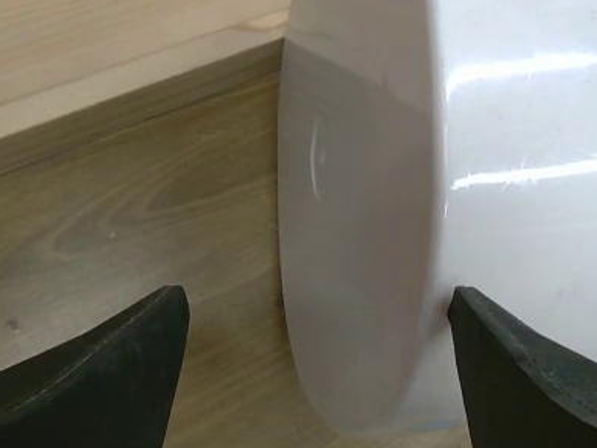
### hey which is further back, point (x=346, y=77) or point (x=224, y=174)
A) point (x=224, y=174) B) point (x=346, y=77)
A

### How do point (x=339, y=215) and point (x=151, y=71) compare, which is closer to the camera?
A) point (x=151, y=71) B) point (x=339, y=215)
B

### Which is closest to the camera between point (x=436, y=226) and point (x=22, y=26)?
A) point (x=436, y=226) B) point (x=22, y=26)
A

### distance from camera to point (x=292, y=183)?
A) 4.0 inches B) 2.3 inches C) 12.5 inches D) 7.1 inches
C

### How far is it from point (x=151, y=71) over to point (x=436, y=226)?
A) 9.0 inches B) 5.9 inches
A

